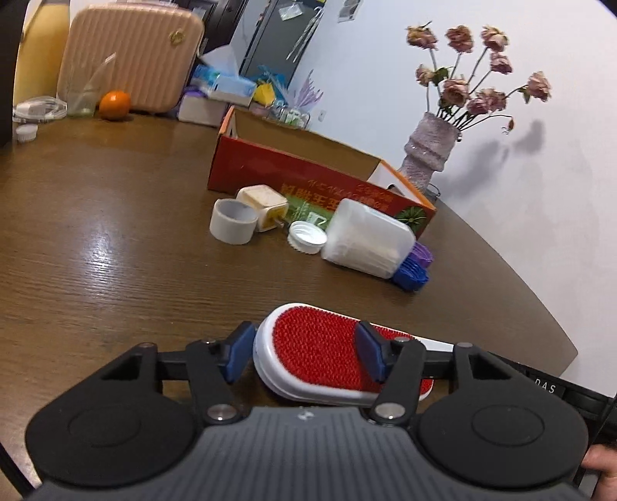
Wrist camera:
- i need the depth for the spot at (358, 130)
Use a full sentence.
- Measured from the camera, the spot at (358, 130) is 59.5in away.
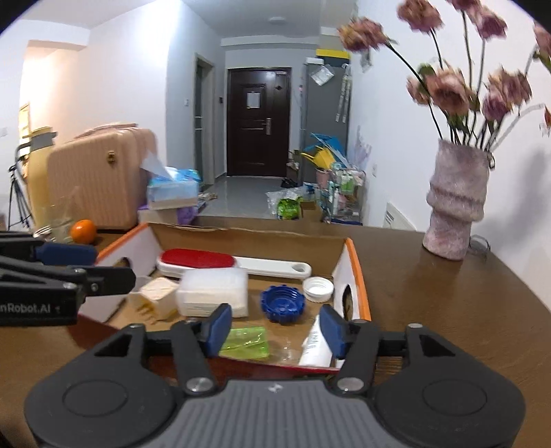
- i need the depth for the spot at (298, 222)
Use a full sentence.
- Measured from the camera, the spot at (298, 222) is 23.6in away.
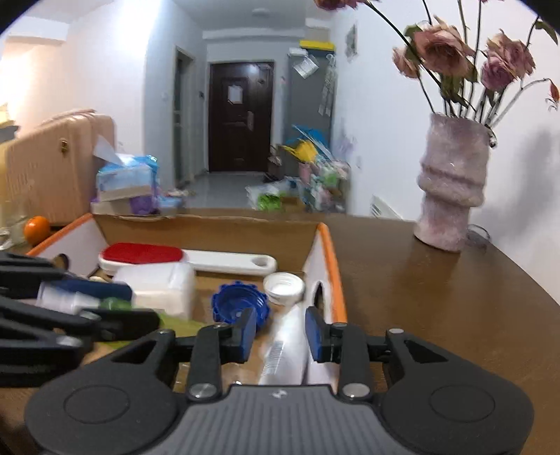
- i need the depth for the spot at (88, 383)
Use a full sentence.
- Measured from the camera, the spot at (88, 383) is 1.9in away.
